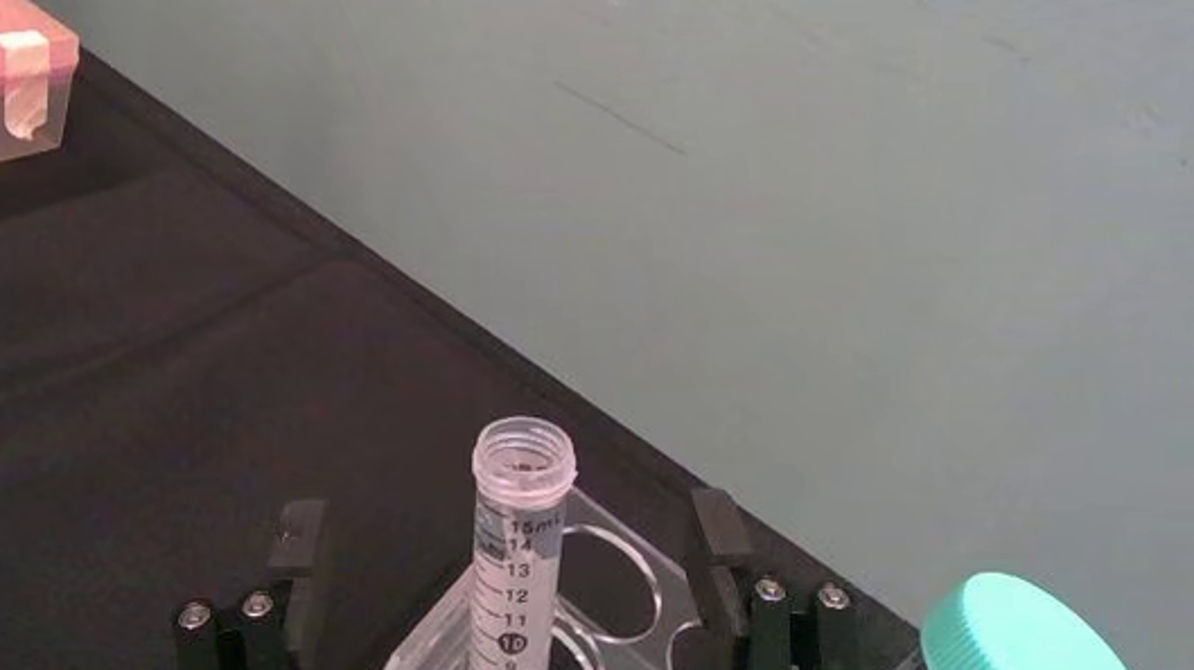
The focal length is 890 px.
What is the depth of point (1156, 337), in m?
0.557
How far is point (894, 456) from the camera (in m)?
0.682
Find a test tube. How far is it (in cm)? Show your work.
Position in the image: (524, 461)
Endpoints: (475, 560), (558, 562)
Size in pixels = sqrt((558 - 475)**2 + (562 - 560)**2) = 83 px
True size ~ 1.5 cm
Distance = focal length * true size / size in pixels = 890 * 1.5 / 83 = 16.1 cm
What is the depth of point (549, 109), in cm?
73.6
